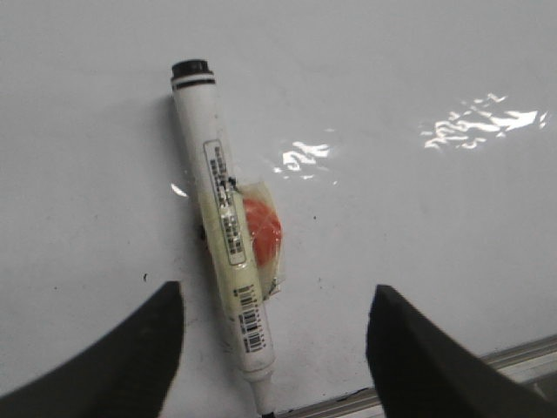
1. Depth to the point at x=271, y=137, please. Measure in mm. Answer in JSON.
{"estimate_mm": 179}
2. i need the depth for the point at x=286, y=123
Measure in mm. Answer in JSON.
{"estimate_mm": 180}
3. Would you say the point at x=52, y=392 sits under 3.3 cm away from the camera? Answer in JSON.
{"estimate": false}
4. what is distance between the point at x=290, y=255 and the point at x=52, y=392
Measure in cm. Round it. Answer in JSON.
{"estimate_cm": 13}
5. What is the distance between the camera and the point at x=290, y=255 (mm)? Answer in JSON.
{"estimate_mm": 187}
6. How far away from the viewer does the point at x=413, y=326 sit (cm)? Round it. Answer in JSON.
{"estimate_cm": 9}
